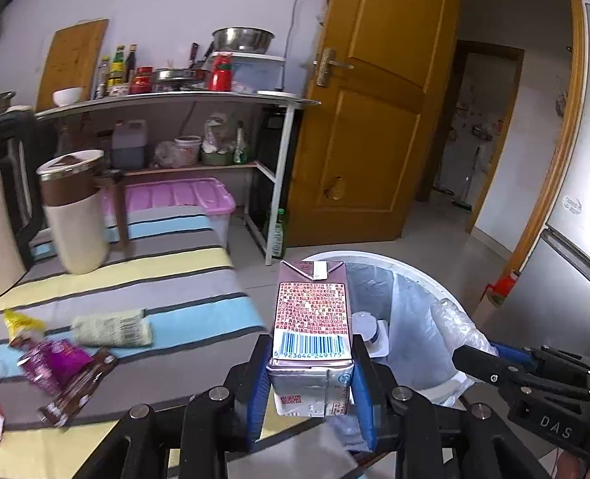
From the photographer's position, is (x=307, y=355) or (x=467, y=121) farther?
(x=467, y=121)

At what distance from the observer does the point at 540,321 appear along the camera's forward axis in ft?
1.50

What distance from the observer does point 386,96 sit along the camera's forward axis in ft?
3.74

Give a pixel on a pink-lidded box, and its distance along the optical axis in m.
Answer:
(183, 193), 1.000 m

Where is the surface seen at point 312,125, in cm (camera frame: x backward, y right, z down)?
(-110.7, 6.9, -49.8)

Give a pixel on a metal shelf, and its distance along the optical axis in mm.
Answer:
(278, 172), 1018 mm

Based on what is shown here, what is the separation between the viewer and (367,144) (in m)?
1.25

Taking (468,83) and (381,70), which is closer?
(381,70)

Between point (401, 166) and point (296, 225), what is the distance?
68.1 cm

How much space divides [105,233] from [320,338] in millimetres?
315

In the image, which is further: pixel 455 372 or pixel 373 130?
pixel 373 130

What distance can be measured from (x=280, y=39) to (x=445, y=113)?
7.042 feet

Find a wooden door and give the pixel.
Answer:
(372,96)

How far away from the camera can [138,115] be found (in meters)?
1.00

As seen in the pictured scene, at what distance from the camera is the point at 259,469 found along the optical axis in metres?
0.13

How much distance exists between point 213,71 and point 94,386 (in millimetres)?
949

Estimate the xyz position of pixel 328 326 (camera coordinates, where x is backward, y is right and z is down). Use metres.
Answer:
(-0.110, 0.014, 0.037)

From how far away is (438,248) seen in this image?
176.9 centimetres

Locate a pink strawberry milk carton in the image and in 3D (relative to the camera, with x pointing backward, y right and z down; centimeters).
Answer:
[313, 311], at (-11.7, 0.8, 3.2)

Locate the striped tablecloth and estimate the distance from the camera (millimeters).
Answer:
(183, 272), 299 millimeters

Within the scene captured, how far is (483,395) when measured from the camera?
631 mm

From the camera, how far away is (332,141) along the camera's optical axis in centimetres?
117.6
